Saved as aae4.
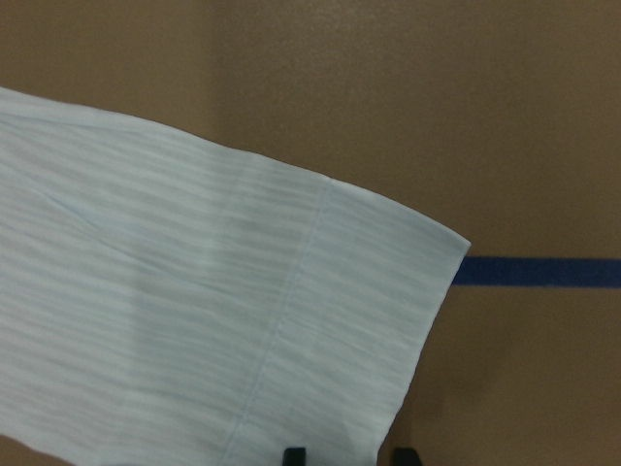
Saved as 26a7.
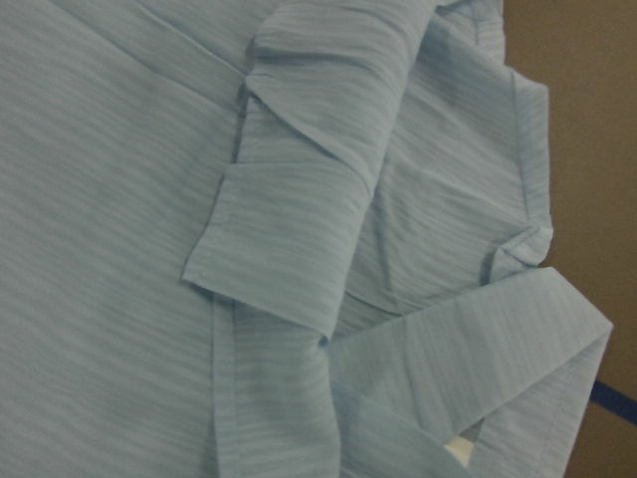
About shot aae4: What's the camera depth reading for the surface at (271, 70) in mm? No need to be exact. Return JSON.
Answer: {"answer_mm": 153}
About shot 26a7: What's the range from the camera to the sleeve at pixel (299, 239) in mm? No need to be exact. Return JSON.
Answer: {"answer_mm": 190}
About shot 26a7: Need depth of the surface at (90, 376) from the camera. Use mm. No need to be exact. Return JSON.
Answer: {"answer_mm": 175}
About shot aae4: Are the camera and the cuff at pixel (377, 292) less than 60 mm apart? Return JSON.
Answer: {"answer": false}
